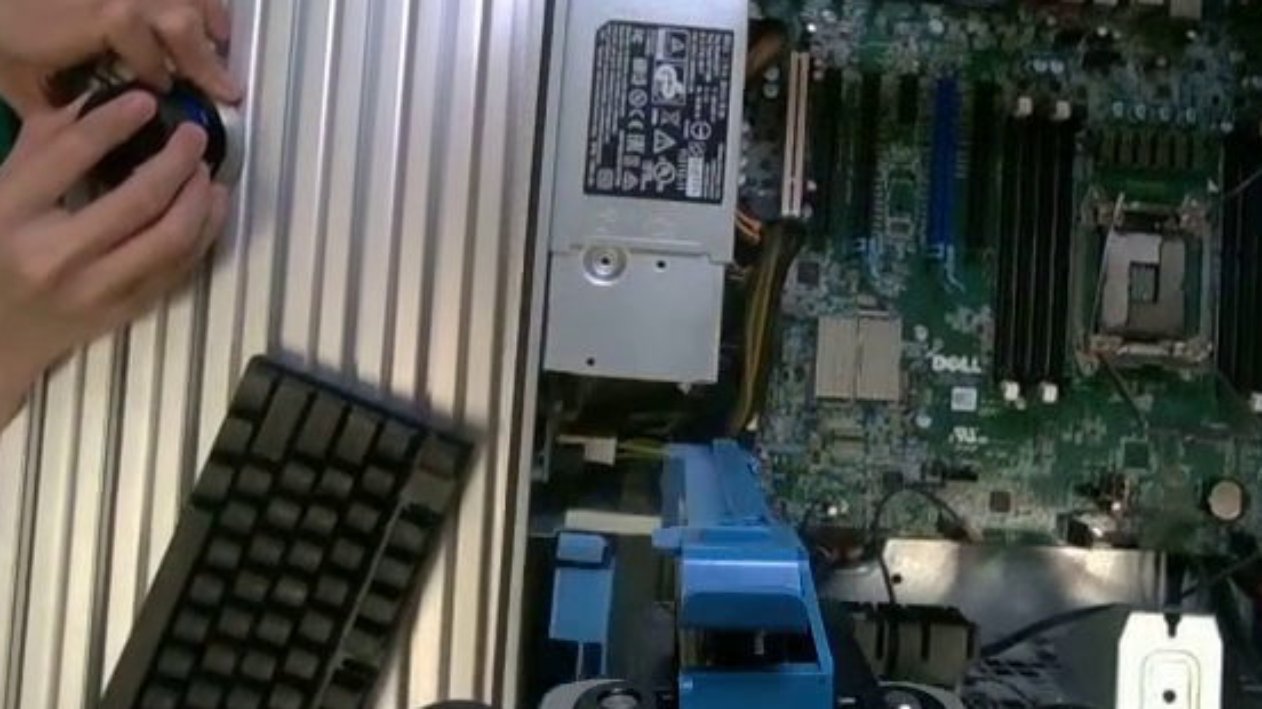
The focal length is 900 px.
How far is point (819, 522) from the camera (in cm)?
46.3
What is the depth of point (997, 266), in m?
0.477
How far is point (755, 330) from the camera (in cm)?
40.0
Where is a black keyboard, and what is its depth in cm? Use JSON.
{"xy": [282, 593], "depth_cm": 43.5}
